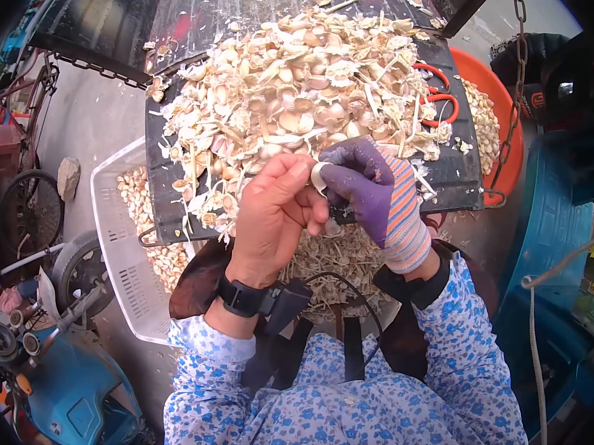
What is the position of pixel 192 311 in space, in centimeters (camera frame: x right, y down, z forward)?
(-14.0, 11.8, 26.5)

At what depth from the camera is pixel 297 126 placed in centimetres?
25.3

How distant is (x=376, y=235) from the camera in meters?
0.19

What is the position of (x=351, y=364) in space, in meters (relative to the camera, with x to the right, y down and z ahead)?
(0.090, 0.231, 0.313)

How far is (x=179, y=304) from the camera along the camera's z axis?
27.1 centimetres

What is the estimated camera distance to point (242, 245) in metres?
0.21

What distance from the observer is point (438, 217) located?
0.61 m

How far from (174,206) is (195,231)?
0.175 feet

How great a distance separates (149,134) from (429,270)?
0.45m

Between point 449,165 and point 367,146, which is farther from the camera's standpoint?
point 449,165

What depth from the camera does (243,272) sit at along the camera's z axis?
0.21 m

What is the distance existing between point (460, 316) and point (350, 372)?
206 mm

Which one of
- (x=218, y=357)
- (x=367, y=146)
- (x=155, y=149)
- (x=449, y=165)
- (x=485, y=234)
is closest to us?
(x=367, y=146)

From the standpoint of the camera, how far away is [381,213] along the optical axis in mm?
175

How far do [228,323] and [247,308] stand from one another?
0.093ft

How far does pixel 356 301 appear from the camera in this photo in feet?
2.34

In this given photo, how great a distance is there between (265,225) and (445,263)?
18.3 cm

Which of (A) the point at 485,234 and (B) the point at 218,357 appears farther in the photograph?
(A) the point at 485,234

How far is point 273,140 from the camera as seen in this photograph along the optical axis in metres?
0.26

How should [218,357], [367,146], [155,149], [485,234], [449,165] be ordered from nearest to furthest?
[367,146]
[218,357]
[449,165]
[155,149]
[485,234]

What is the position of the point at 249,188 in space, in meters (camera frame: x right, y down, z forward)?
(-0.047, -0.034, 0.222)

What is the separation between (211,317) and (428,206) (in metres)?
0.31
